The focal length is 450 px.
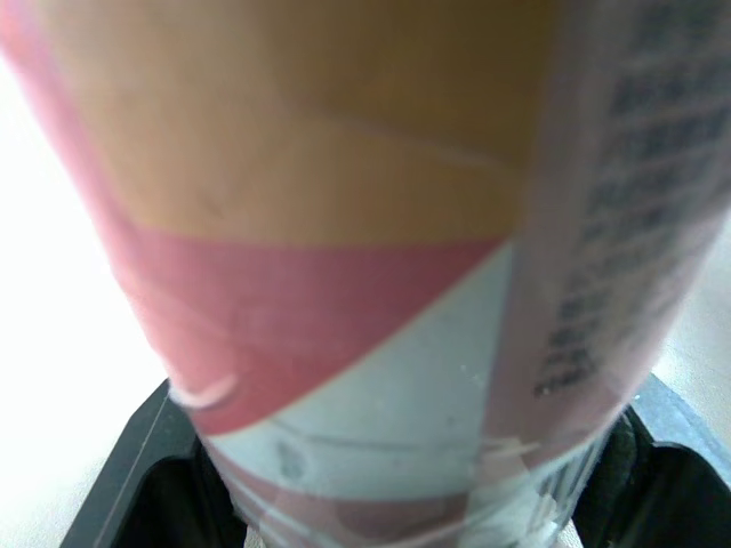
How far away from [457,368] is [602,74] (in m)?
0.04

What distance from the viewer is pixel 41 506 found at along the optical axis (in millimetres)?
93

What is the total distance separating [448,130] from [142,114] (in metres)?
0.03

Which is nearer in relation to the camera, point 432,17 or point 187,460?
point 432,17

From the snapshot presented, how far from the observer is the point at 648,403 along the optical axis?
65 millimetres

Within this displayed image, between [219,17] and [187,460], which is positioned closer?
[219,17]

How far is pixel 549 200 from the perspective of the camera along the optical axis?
1.94 inches

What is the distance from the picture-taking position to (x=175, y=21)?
0.140 feet

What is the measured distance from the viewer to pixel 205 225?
0.167 ft

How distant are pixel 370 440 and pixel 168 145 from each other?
42 mm

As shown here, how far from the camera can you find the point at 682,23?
0.159ft

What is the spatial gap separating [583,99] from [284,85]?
3.0 cm

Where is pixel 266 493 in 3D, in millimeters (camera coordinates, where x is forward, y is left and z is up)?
(63, 14, -31)

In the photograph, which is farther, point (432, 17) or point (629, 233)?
point (629, 233)

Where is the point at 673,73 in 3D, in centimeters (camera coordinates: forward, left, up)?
(5.1, -3.5, 2.3)

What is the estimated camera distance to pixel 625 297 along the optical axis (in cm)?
6.6

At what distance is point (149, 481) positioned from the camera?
0.198ft

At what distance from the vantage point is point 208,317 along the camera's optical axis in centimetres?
5.7

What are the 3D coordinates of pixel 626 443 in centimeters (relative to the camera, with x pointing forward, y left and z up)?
(6.3, -3.7, -2.4)

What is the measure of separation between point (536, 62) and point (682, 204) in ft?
0.13
